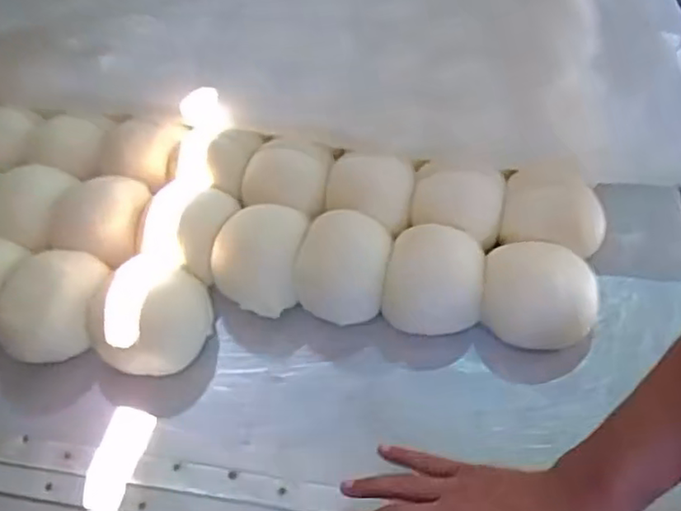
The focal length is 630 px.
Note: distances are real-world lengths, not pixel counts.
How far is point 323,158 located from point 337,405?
0.26 meters

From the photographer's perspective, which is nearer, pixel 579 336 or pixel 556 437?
pixel 556 437

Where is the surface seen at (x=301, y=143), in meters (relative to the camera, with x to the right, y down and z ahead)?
(-0.042, -0.119, 0.677)

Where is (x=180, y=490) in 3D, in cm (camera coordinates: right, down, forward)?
(-12.9, 18.9, 51.2)

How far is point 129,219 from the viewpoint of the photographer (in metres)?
0.67

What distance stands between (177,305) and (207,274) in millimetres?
54

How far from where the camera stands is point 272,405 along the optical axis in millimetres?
559

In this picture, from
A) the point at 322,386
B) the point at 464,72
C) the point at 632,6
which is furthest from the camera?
the point at 632,6

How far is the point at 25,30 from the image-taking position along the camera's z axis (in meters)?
0.77

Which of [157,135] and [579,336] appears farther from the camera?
[157,135]

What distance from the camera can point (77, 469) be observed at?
53.1 cm

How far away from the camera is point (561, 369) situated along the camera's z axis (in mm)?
560

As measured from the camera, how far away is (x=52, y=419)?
558 mm

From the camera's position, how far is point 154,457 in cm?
53.1

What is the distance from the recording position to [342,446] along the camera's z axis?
1.755 ft

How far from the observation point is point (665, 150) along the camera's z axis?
2.200 ft

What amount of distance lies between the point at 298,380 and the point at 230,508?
0.12 metres

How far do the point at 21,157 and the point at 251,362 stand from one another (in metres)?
0.37

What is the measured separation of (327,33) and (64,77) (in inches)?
13.24

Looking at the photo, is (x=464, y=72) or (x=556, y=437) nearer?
(x=556, y=437)

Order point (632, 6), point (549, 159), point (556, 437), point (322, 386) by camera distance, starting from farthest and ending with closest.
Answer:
point (632, 6) → point (549, 159) → point (322, 386) → point (556, 437)

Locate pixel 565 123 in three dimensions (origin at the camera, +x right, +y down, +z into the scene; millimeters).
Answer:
(248, -145, 697)

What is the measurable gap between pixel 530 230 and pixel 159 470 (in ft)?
1.32
